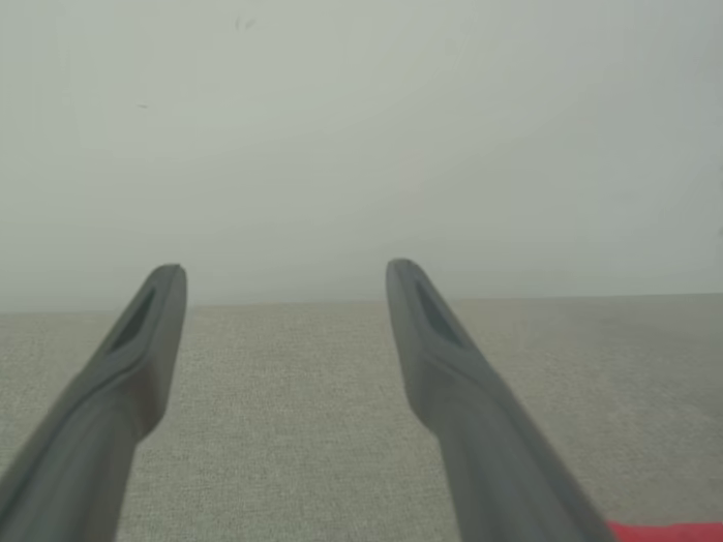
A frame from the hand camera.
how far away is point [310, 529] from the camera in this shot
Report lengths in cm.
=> Point [310, 529] sits about 26.3 centimetres away.
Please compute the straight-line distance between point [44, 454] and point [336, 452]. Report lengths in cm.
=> 26.3 centimetres
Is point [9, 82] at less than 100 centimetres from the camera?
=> Yes
